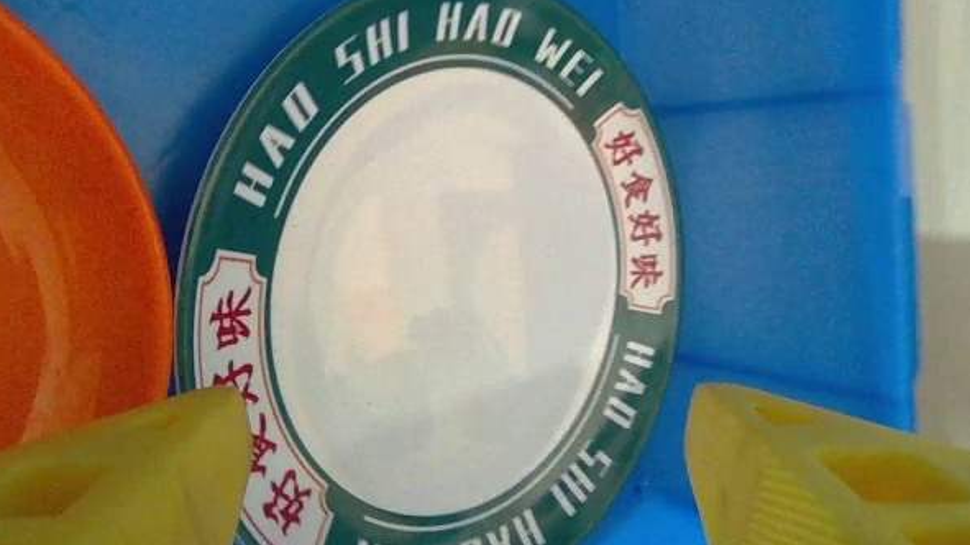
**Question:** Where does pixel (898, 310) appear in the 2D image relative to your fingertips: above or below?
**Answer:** above

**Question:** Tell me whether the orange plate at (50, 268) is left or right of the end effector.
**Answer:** left

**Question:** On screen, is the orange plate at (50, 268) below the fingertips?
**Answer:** no

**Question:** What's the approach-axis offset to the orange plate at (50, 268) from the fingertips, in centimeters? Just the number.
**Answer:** 3.0

